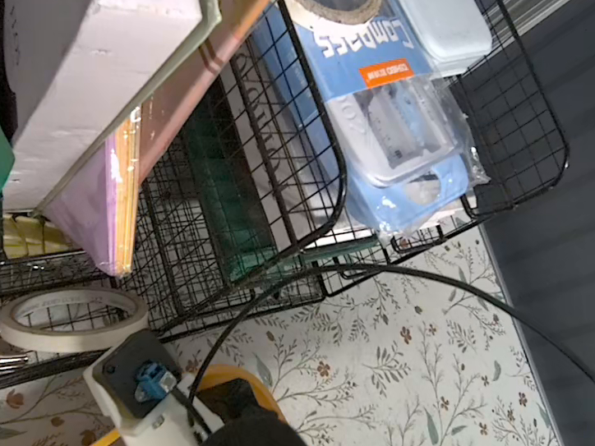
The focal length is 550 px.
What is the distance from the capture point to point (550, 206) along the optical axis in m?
0.760

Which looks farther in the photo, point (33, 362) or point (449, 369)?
point (449, 369)

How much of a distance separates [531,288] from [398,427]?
33.8 cm

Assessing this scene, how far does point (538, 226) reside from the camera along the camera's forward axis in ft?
2.534

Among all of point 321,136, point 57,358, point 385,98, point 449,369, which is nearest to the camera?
point 321,136

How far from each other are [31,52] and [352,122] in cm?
15.1

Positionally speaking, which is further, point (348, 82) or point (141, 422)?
point (348, 82)

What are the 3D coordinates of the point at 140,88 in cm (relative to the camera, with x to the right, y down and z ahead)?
(-6.6, -5.2, 22.2)

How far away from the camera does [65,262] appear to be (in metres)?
0.350

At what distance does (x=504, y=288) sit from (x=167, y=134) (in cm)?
60.8

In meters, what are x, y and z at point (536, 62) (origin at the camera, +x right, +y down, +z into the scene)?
(0.304, -0.195, 0.760)

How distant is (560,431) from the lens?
76.7 cm

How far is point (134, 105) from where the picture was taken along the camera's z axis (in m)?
0.235

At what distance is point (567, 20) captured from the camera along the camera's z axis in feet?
2.395

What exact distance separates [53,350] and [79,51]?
0.180 metres

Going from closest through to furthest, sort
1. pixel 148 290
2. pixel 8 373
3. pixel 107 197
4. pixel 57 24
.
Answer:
1. pixel 57 24
2. pixel 107 197
3. pixel 8 373
4. pixel 148 290

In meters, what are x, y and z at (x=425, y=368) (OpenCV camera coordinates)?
(0.130, 0.144, 0.598)

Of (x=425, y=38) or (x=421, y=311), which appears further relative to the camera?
(x=421, y=311)

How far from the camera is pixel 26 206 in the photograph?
1.102 ft

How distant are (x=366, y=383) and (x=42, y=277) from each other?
1.055 ft

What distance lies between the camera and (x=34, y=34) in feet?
0.708

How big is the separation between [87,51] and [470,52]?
0.886 ft

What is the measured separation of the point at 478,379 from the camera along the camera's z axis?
64.5cm
